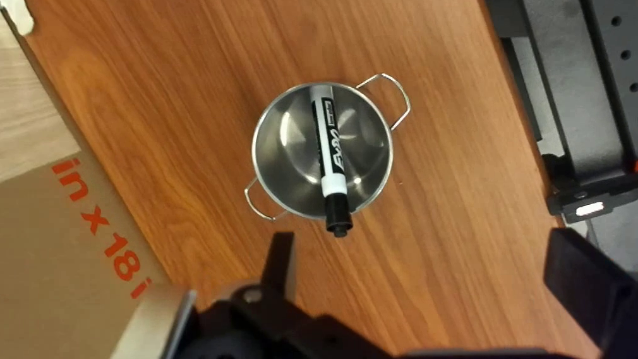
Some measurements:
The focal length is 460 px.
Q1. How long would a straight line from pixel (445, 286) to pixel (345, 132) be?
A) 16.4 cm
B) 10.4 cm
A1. A

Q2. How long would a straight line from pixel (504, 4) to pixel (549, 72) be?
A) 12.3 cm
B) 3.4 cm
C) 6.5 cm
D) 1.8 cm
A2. C

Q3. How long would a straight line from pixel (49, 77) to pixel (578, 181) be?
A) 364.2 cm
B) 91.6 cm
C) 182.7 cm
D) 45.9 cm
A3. D

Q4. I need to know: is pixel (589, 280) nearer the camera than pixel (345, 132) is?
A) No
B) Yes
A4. B

